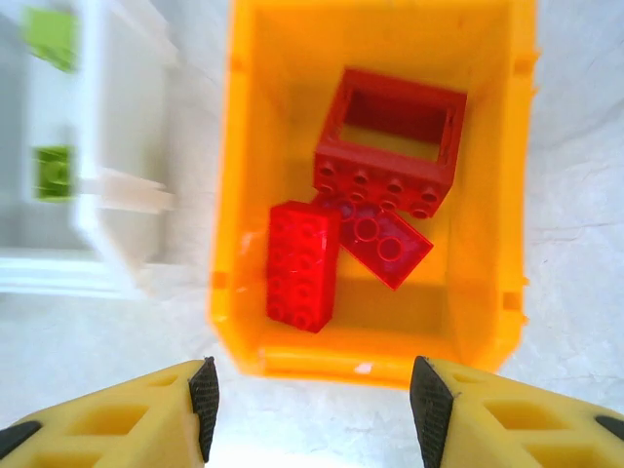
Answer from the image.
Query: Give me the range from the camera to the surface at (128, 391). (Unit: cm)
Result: 7.3 centimetres or so.
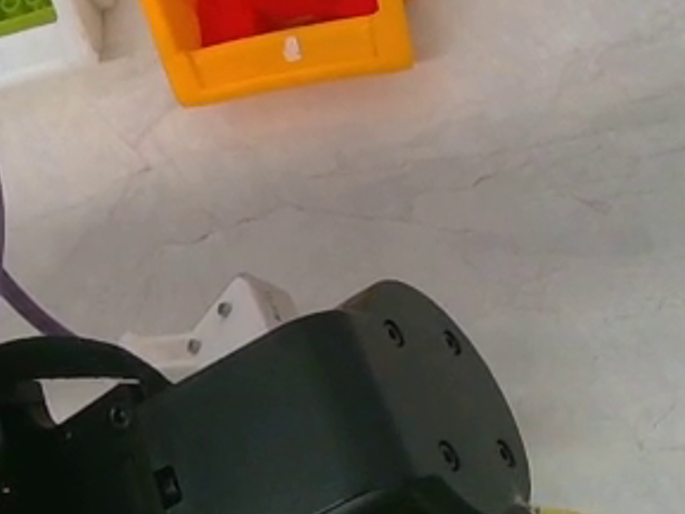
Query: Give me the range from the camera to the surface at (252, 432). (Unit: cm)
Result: 18.1 centimetres or so.
